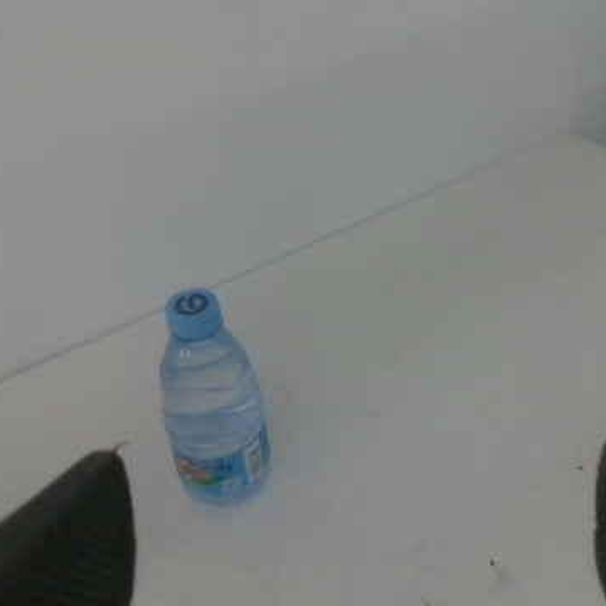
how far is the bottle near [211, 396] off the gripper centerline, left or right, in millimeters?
Left 82 millimeters.
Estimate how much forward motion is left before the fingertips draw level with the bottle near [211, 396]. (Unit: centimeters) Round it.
31 centimeters.
